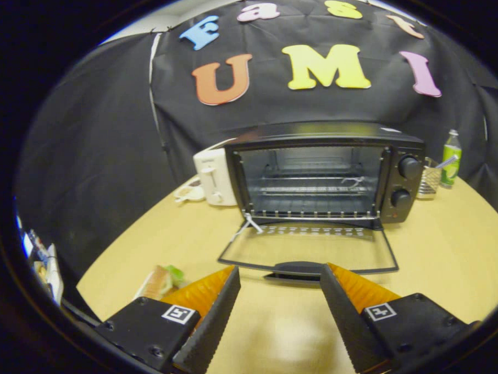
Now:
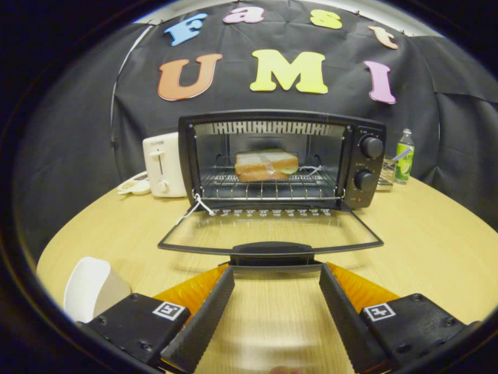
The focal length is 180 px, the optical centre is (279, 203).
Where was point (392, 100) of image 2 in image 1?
[437, 93]
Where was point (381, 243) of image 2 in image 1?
[397, 269]
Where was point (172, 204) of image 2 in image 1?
[226, 212]
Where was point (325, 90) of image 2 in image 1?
[367, 84]
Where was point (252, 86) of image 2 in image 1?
[291, 84]
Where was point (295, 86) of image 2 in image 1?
[335, 81]
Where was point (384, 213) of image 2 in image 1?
[421, 224]
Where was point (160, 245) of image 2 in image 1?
[218, 260]
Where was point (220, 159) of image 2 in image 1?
[269, 169]
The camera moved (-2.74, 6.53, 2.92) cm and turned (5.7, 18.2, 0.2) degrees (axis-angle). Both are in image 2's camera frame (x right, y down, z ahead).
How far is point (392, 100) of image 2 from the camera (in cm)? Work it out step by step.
Same point in image 1: (437, 93)
Lens distortion: too large to triangulate
Estimated depth ~ 60.7 cm
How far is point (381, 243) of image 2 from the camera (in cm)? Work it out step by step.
Same point in image 1: (397, 269)
Lens distortion: too large to triangulate
Estimated depth ~ 17.8 cm
